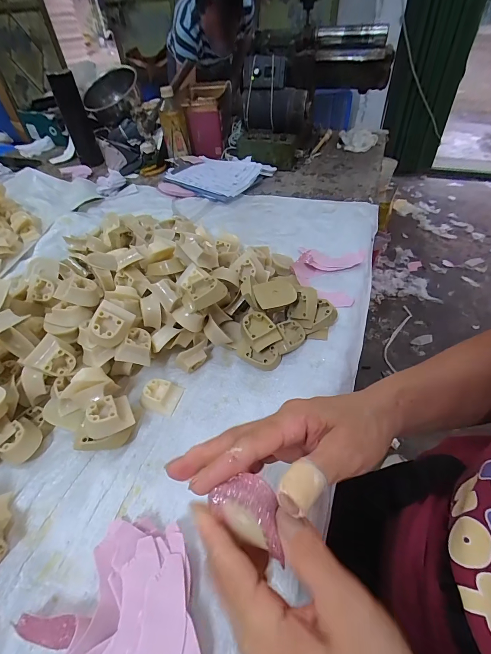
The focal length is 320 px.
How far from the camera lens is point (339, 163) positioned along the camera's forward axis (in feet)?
2.732

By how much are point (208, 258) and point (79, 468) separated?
0.964ft

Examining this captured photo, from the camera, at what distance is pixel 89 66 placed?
109.3cm

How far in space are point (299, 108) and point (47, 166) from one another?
2.464ft

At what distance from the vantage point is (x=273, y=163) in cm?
82.4

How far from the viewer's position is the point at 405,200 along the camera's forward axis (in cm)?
204.5

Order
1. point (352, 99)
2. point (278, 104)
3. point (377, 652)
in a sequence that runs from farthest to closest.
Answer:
point (352, 99)
point (278, 104)
point (377, 652)

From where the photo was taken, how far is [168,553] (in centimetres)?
27.4

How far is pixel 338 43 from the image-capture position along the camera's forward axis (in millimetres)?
738

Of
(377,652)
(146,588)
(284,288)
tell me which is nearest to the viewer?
(377,652)

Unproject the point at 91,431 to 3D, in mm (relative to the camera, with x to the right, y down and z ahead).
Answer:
(-162, 110, 335)

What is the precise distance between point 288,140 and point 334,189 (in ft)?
0.642

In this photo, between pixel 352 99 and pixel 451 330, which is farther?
pixel 352 99

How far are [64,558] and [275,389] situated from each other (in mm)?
268

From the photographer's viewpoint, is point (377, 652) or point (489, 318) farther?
point (489, 318)

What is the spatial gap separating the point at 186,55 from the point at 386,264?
1278mm

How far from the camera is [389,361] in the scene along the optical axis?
124.2 cm

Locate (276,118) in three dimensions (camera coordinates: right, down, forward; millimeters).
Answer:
(74, -501, 764)

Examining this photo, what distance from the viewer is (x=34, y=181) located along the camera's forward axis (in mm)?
838

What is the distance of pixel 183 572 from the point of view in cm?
26.4

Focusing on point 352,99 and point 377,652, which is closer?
point 377,652

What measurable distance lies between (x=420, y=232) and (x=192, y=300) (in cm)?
187.4

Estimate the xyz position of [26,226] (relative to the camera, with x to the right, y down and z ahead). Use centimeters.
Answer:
(-45.9, -21.2, 66.8)
